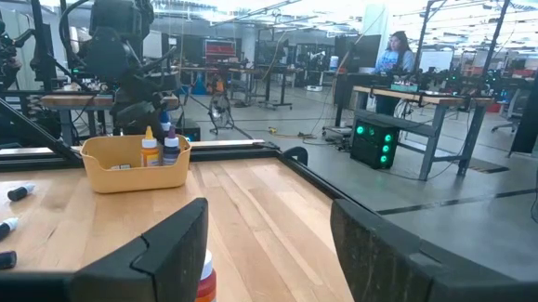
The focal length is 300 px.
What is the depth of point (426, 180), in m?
3.161
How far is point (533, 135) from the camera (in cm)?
396.2
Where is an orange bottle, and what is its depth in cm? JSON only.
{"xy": [150, 153], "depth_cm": 57.7}
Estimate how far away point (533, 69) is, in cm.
387.9
